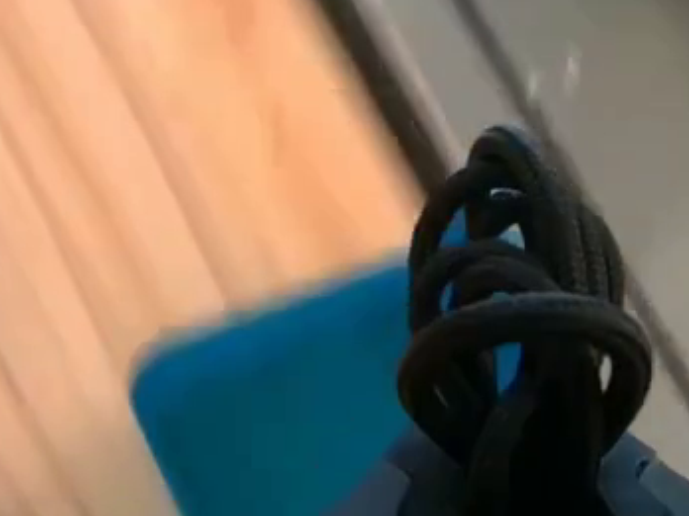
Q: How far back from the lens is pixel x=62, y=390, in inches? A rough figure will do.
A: 11 inches
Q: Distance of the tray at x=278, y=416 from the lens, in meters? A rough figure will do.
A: 0.30 meters
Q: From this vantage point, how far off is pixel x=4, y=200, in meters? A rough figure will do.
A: 0.30 meters
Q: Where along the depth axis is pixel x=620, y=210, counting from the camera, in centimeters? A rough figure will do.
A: 164 centimeters
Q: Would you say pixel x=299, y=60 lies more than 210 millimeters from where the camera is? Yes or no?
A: yes
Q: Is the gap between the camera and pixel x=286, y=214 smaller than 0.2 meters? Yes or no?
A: no
